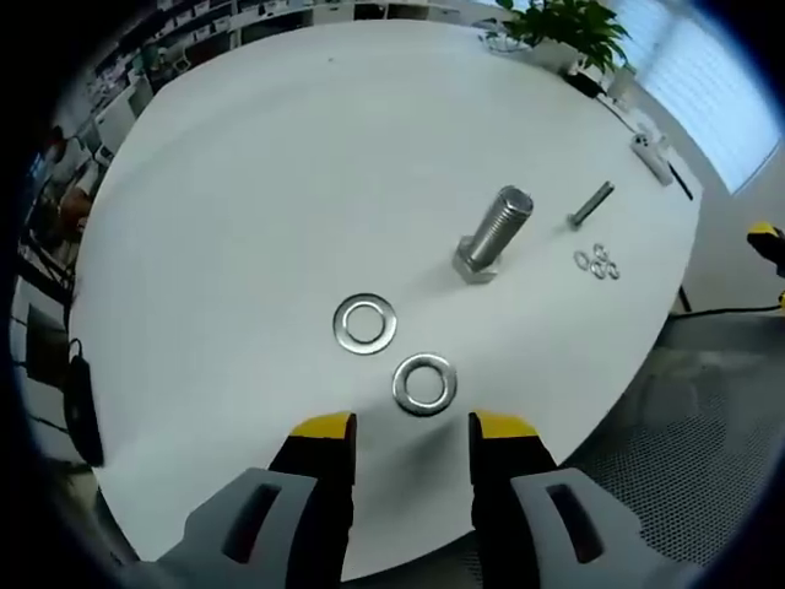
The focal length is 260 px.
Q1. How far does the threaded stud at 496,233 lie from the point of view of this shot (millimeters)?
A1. approx. 126 millimeters

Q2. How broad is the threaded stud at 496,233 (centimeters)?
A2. approx. 2 centimeters

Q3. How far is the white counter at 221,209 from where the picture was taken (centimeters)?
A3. approx. 16 centimeters

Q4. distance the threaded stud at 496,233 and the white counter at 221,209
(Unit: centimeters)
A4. approx. 21 centimeters

